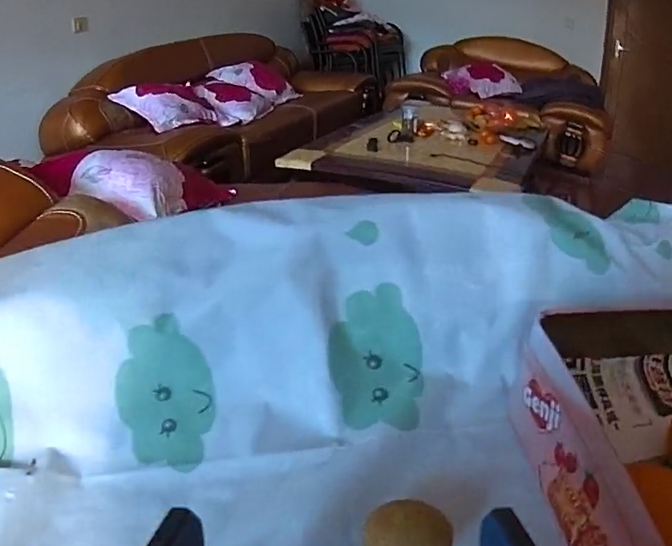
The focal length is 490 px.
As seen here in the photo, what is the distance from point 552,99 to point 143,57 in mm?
2617

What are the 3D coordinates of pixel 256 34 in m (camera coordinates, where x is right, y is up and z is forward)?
(-0.570, 1.797, 3.309)

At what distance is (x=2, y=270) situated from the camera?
212mm

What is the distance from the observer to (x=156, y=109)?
6.856 ft

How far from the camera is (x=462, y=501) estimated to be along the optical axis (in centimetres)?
16.1

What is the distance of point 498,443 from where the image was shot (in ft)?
0.611

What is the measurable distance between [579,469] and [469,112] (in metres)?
2.185

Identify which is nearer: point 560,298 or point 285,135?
point 560,298

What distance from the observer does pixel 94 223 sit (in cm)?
90.5

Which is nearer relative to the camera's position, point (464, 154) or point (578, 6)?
point (464, 154)

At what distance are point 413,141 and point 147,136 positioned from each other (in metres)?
1.094

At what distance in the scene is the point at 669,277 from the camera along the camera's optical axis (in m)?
0.221

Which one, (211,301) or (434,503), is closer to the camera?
(434,503)

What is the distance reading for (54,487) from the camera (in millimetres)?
164

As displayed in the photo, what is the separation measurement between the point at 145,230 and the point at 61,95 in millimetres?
2581

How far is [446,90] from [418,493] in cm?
345.0

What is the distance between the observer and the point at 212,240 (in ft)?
0.712

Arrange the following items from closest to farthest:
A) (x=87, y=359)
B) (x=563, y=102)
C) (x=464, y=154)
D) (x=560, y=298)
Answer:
1. (x=87, y=359)
2. (x=560, y=298)
3. (x=464, y=154)
4. (x=563, y=102)

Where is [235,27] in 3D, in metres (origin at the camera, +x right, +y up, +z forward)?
(-0.731, 1.892, 3.331)

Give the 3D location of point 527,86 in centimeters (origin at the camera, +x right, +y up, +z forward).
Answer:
(134.7, 142.6, 321.6)

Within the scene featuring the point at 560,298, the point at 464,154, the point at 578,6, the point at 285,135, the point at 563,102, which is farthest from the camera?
the point at 578,6

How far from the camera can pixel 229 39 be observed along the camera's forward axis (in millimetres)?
3037

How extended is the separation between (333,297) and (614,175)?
12.412 ft
